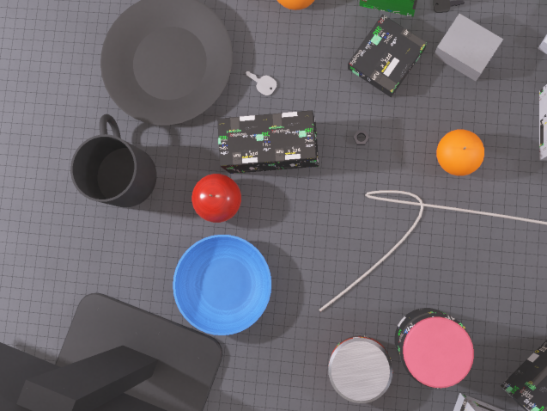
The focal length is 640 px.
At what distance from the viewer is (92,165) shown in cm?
92.5

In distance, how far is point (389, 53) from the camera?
2.908 feet

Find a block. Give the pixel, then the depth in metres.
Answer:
(467, 46), 0.864 metres

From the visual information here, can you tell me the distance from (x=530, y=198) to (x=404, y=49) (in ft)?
0.885

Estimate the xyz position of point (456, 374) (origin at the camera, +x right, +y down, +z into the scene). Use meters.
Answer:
(0.214, 0.197, 0.746)

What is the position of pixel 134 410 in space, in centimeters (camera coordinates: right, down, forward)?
(-16.0, 23.6, 75.2)

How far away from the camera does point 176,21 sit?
95.2 centimetres

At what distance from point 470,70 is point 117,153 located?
1.694 feet

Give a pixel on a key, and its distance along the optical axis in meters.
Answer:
(264,83), 0.931 meters

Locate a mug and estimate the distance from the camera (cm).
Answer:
[112, 168], 94.7 cm

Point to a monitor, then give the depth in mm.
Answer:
(92,389), 690 mm

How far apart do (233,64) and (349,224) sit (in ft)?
0.947

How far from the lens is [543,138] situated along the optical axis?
861 mm

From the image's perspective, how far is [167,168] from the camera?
0.941m

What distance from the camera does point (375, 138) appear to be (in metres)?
0.907

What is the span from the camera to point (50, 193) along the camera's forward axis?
0.959 metres

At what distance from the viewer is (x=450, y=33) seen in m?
0.868
